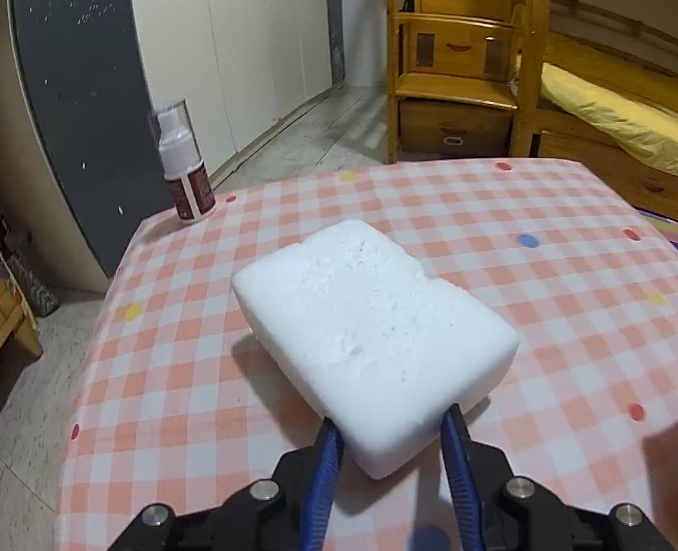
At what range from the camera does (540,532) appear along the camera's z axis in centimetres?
4.9

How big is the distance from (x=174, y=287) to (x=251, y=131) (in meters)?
1.444

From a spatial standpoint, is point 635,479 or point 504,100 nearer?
point 635,479

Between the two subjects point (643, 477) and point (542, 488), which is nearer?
point (542, 488)

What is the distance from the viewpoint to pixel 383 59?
2.252 metres

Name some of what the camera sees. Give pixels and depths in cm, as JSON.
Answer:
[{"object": "white foam block", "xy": [375, 330], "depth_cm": 12.1}, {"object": "small spray bottle", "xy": [184, 170], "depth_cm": 25.2}, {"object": "pink checked table", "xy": [571, 253], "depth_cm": 20.2}]

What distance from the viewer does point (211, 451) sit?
133 millimetres

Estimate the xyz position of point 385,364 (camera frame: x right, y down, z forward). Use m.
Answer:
(0.014, 0.028, 0.111)

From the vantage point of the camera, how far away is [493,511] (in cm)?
6.1

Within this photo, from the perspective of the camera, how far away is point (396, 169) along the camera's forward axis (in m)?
0.301

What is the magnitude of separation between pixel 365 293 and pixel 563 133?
1204mm

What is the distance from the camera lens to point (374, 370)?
110 mm

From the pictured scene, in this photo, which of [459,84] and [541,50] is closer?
[541,50]

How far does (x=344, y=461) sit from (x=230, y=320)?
0.098 m

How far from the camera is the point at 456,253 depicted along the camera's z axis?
0.683ft

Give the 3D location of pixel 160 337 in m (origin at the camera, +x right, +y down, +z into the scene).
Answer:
(-0.101, 0.031, 0.187)

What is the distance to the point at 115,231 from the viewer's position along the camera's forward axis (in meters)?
0.883

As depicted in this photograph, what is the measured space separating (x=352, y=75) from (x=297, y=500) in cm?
275.8
